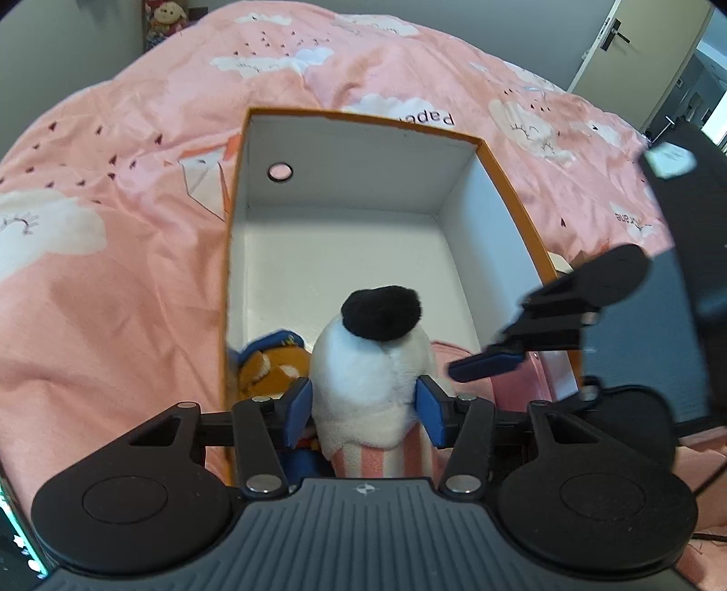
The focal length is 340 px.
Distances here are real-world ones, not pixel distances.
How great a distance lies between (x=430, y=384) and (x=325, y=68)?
0.507m

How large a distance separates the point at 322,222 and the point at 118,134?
29.1 cm

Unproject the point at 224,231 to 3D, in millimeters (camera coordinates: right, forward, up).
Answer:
(-124, 278, 63)

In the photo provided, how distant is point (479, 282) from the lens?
30.1cm

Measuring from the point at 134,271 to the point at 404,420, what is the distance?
207mm

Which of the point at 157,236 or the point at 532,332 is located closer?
the point at 532,332

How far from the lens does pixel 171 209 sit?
0.845 ft

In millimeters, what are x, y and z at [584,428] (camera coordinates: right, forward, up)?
(57, 70, -33)

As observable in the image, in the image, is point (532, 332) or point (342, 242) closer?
point (532, 332)

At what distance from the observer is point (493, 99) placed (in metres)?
0.525

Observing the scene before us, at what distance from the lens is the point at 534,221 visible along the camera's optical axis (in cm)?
40.5

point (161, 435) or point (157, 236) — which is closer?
point (161, 435)

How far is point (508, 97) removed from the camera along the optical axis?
1.832 feet

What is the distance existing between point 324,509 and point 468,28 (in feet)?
6.792

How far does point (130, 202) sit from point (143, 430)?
272 millimetres

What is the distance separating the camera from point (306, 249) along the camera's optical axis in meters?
0.298

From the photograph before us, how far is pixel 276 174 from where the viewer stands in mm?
279

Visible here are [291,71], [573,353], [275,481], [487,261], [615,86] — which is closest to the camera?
[275,481]

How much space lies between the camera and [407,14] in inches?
50.99

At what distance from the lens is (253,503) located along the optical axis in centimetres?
5.4

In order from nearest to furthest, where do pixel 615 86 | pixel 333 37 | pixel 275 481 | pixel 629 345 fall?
1. pixel 275 481
2. pixel 629 345
3. pixel 333 37
4. pixel 615 86

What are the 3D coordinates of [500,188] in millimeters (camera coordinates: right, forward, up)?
(117, 263, 97)

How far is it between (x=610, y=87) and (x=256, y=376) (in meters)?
2.465
